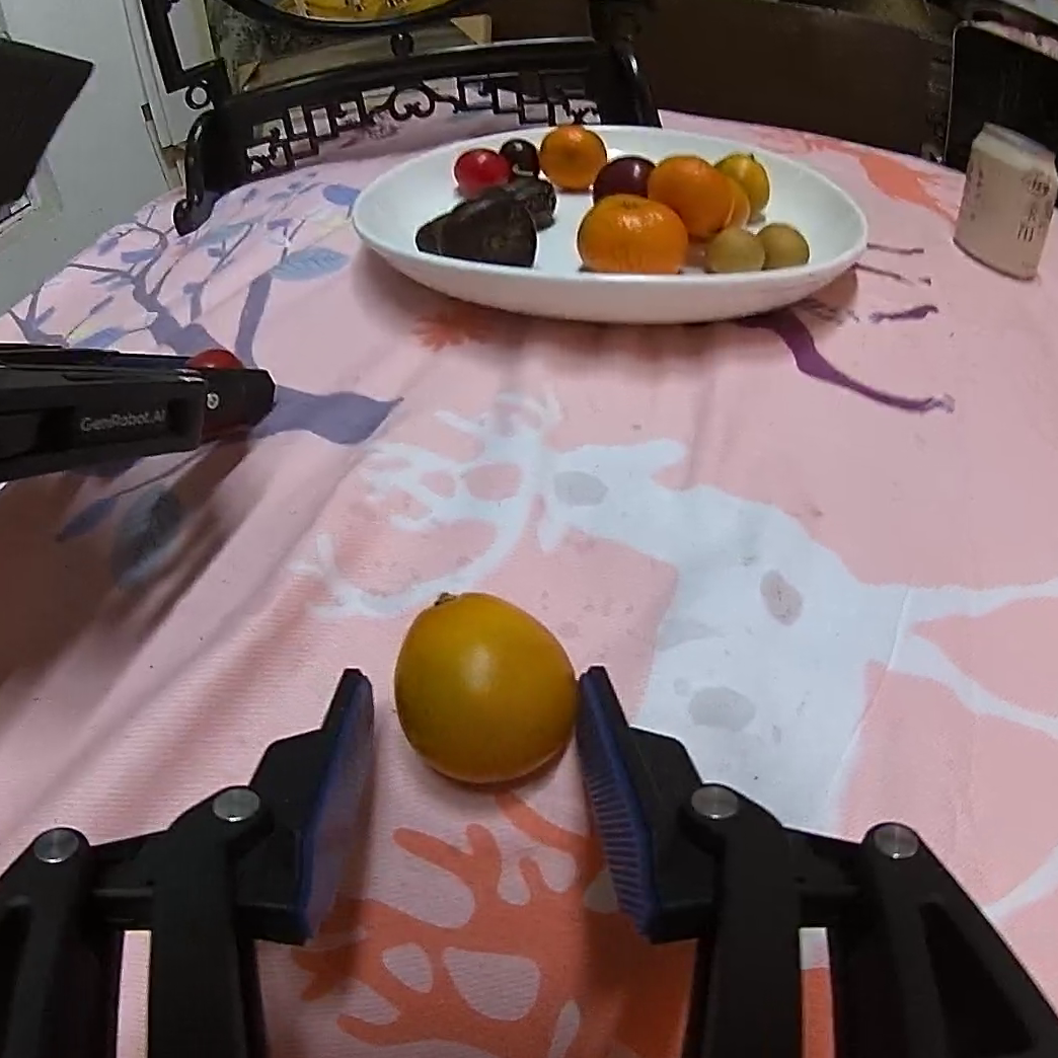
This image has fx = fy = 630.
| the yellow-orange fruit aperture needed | 1.4 inches |
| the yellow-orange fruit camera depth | 4.4 inches |
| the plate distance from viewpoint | 7.6 inches |
